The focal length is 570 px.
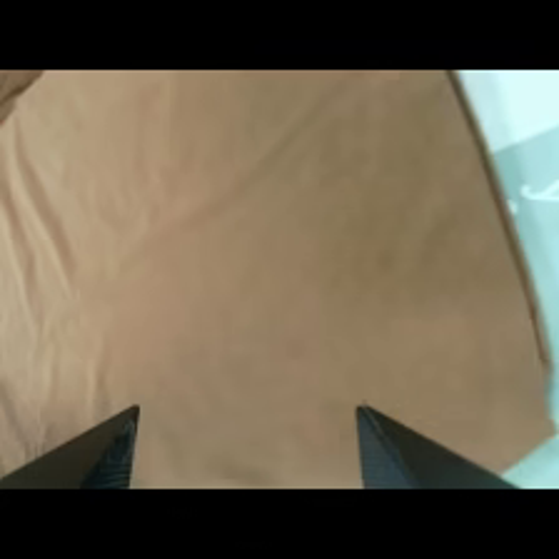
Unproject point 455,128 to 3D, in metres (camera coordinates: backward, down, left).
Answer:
(-0.216, -0.069, -0.080)

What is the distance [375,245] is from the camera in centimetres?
25.3

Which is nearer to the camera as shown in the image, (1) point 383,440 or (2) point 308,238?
(1) point 383,440

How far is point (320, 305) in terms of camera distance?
0.28m

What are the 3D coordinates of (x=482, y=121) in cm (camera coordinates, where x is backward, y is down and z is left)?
(-20.9, -6.9, -8.7)

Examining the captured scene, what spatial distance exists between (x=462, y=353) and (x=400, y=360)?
0.03 meters

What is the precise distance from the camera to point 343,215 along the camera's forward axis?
0.26 m

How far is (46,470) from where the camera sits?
0.460 ft

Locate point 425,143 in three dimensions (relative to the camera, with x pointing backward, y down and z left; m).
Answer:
(-0.226, -0.066, -0.072)

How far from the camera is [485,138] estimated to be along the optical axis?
0.21 meters

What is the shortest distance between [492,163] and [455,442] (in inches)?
4.58

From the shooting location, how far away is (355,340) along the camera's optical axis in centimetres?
27.2

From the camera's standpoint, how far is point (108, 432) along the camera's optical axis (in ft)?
0.55

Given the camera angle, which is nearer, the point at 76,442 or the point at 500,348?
the point at 76,442

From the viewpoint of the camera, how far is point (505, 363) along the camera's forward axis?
0.736 ft

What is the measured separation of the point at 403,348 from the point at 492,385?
41mm

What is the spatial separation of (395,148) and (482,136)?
0.116 feet

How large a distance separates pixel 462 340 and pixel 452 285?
0.02 metres

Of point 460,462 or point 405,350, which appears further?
point 405,350

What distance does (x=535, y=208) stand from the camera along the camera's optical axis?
0.20m
